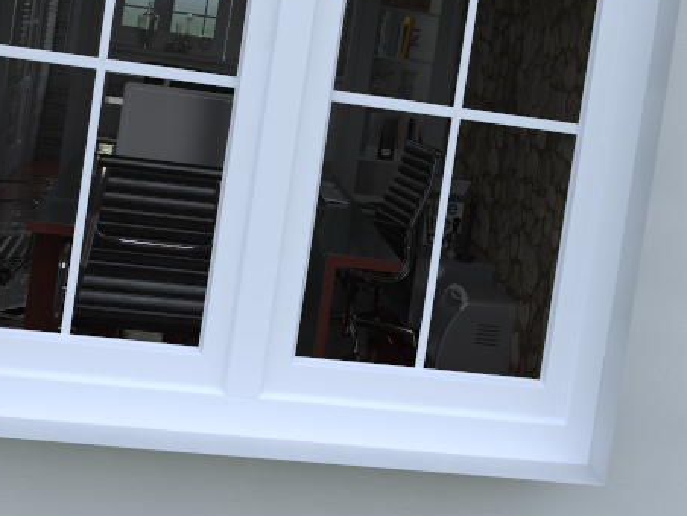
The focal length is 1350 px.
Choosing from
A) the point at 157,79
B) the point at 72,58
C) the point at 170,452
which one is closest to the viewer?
the point at 72,58

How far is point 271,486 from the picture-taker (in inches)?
120

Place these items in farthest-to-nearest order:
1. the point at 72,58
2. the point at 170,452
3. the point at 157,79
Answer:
the point at 157,79, the point at 170,452, the point at 72,58

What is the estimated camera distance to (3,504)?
2.99 meters

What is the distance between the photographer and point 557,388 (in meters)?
2.95

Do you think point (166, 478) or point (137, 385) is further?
point (166, 478)

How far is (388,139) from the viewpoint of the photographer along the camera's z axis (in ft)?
27.9

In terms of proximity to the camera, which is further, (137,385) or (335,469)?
(335,469)

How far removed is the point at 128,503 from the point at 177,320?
168 cm

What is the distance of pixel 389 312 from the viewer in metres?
7.54

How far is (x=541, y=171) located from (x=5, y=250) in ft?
7.69

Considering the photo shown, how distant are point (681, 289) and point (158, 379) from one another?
3.87ft

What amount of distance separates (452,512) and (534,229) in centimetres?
317

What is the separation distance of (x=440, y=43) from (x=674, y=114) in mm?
5502

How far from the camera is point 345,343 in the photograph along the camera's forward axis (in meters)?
6.71

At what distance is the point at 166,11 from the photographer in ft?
28.0

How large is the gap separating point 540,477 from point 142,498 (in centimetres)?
86

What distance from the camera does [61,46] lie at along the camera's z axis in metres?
11.8

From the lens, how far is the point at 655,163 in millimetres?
3001

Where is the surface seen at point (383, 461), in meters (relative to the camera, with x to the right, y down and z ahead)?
(0.09, 0.41, 2.82)

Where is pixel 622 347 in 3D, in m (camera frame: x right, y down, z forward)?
(0.58, 0.19, 2.82)

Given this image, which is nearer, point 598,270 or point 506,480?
point 598,270

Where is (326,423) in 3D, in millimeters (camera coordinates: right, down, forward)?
(-33, 342, 2888)
